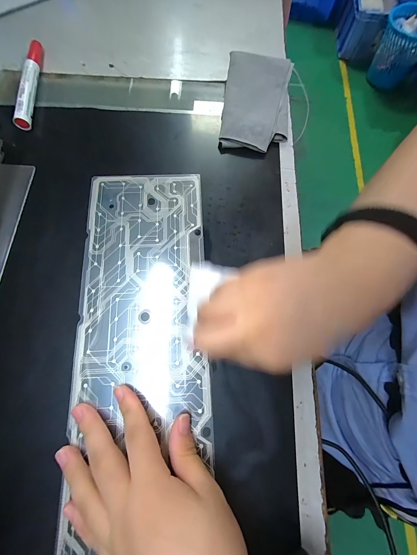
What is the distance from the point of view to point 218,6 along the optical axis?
0.363 meters

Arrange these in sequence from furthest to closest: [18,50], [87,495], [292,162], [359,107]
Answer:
[359,107] > [18,50] > [292,162] > [87,495]

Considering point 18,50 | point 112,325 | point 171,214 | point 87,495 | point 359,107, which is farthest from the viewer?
point 359,107

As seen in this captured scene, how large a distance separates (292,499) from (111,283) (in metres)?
0.235

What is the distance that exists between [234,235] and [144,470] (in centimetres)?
21.0

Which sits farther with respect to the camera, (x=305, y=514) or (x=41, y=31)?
(x=41, y=31)

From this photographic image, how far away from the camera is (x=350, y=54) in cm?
180.1

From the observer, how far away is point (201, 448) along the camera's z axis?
0.196 meters

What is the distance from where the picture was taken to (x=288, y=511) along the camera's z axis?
0.580 feet

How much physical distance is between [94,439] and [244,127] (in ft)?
1.137

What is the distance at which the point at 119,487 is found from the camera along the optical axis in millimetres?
160

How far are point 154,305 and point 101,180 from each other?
0.159 metres

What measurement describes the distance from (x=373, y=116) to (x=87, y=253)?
1.827 m

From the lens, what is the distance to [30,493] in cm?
24.4

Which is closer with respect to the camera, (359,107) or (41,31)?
(41,31)

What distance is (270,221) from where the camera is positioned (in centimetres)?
25.8

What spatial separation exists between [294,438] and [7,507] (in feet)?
0.935

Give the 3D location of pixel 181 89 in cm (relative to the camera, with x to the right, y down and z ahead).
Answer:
(-3.6, -24.9, 31.2)

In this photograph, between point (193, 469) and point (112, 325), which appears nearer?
point (193, 469)

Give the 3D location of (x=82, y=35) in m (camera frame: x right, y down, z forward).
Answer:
(-0.179, -0.344, 0.334)

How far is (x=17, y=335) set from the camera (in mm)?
335

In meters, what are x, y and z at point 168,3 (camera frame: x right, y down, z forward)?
(-0.062, -0.422, 0.361)

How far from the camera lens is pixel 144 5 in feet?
1.161
